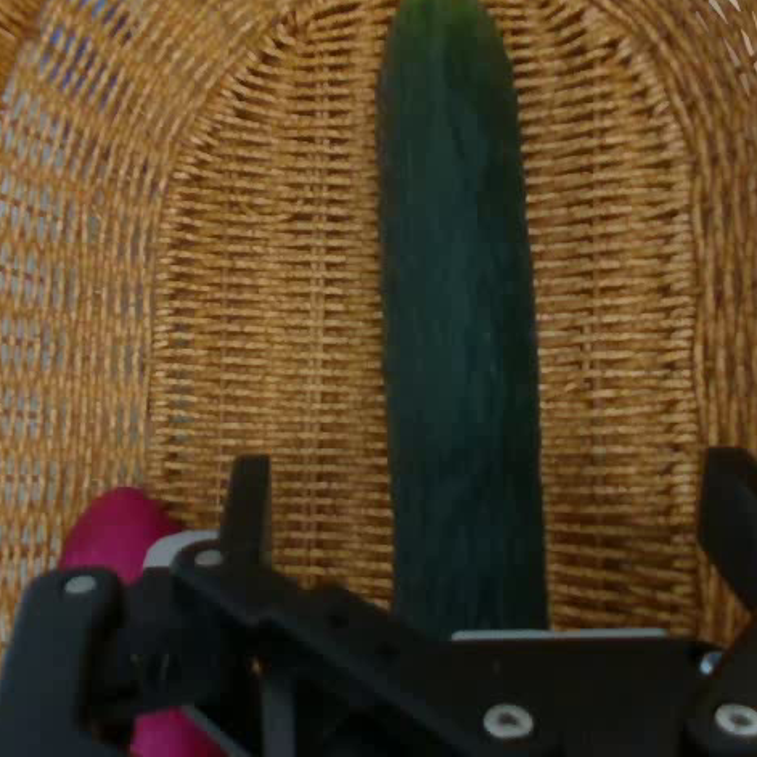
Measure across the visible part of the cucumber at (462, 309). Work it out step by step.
Actual size ~ 3.6 cm
Opposite edges: (384, 312), (533, 307)
Size in pixels = sqrt((533 - 384)**2 + (312 - 307)**2) = 149 px
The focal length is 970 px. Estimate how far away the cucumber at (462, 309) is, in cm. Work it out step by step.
Distance = focal length * actual size / size in pixels = 970 * 3.6 / 149 = 23.4 cm
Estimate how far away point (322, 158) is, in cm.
31.5
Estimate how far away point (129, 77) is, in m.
0.325
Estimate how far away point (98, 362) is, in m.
0.325
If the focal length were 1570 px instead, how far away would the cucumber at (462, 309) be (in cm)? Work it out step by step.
Distance = focal length * actual size / size in pixels = 1570 * 3.6 / 149 = 37.9 cm
